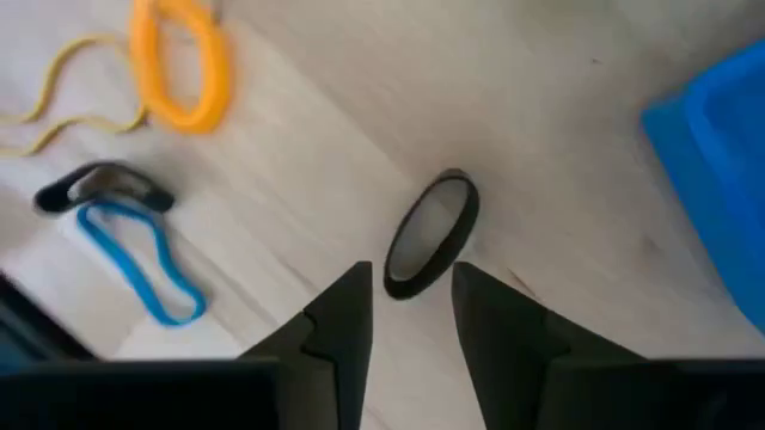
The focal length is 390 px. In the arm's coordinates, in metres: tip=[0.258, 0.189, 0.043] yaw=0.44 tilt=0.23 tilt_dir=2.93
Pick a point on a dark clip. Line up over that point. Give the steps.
Dark clip: at (103, 186)
Where the gripper would land: (430, 227)
Gap right in the image ≈ -0.144 m
Gap up in the image ≈ 0.016 m
Image right, in the arm's axes = (cos(yaw), sin(yaw)) = (cos(0.44), sin(0.44)) = (0.905, 0.426)
Image up, in the arm's axes = (-sin(yaw), cos(yaw)) = (-0.426, 0.905)
Move = gap right × image right + gap up × image up = -0.144 × (0.905, 0.426) + 0.016 × (-0.426, 0.905) = (-0.137, -0.047) m
Goal = tip + move = (0.258, 0.189) + (-0.137, -0.047) = (0.121, 0.142) m
Length of the move = √((-0.137)² + (-0.047)²) = 0.145 m
Lined up to begin with (within 0.02 m)? 0.145 ≥ 0.02, so no
